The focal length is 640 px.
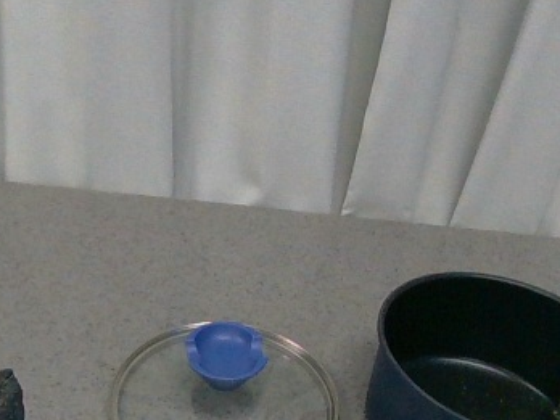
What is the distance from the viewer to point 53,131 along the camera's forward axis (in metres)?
0.719

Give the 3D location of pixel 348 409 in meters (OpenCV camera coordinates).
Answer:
(0.052, 0.151, 0.478)

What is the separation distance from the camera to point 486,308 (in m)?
0.504

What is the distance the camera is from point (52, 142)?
0.727 meters

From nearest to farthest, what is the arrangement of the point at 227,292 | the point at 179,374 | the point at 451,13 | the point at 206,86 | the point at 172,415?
1. the point at 172,415
2. the point at 179,374
3. the point at 227,292
4. the point at 451,13
5. the point at 206,86

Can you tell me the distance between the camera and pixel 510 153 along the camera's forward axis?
70.5 cm

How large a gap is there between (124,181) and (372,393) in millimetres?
415

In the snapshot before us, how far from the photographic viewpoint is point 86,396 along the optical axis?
457mm

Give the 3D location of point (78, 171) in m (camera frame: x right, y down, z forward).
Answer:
(-0.236, -0.045, 0.741)

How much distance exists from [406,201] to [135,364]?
384 millimetres

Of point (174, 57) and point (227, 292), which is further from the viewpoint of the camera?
point (174, 57)

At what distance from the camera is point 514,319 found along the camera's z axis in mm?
498

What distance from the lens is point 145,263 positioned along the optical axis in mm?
626

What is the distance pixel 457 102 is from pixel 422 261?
17.0 cm

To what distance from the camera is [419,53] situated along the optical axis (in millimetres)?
654

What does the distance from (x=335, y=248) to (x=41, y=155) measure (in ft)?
1.163

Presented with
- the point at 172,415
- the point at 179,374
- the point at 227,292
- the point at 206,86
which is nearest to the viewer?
the point at 172,415

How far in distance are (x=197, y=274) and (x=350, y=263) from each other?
0.158 metres

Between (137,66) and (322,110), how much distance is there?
198 millimetres

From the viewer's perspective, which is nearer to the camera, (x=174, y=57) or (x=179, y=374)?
(x=179, y=374)

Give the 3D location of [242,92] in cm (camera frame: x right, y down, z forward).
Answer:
(-4.1, -12.4, 69.8)

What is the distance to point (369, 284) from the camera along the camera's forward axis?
634mm
